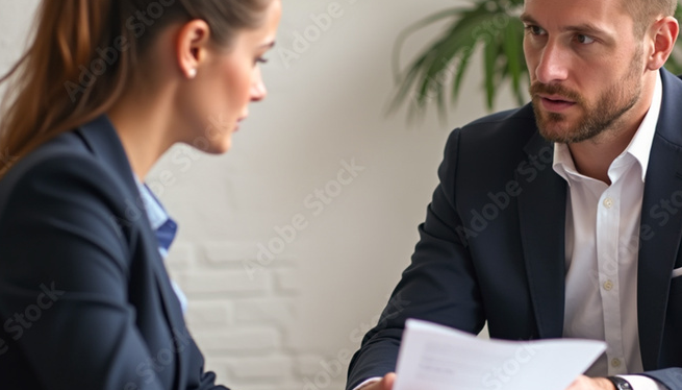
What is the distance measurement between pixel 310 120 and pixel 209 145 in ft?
5.78

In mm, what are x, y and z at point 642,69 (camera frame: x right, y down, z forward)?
(542, -225, 1642)

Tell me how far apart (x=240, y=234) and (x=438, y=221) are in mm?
1229

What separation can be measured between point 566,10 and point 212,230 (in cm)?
155

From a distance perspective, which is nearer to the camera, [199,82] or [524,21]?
[199,82]

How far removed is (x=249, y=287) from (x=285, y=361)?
255 mm

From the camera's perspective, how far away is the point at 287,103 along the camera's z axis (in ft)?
9.28

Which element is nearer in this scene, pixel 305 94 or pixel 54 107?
pixel 54 107

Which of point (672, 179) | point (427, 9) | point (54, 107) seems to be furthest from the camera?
point (427, 9)

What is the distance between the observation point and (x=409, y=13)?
9.22 ft

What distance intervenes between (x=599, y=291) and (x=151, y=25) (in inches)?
36.4

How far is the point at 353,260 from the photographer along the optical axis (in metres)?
2.89

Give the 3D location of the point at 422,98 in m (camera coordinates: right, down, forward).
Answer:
(0.22, -0.27, 2.56)

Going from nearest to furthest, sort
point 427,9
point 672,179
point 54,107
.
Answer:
1. point 54,107
2. point 672,179
3. point 427,9

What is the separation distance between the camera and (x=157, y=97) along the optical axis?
1.05 meters

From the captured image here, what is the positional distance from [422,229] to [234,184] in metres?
1.18

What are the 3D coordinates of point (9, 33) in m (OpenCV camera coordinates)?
(-0.96, -0.47, 2.77)

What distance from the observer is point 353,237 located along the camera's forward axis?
289 cm

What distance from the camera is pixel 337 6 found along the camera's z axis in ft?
9.19

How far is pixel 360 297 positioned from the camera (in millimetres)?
2896

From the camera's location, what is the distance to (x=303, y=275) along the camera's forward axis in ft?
9.46

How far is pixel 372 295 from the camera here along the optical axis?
2.90 m

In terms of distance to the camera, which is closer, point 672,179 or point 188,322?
point 672,179
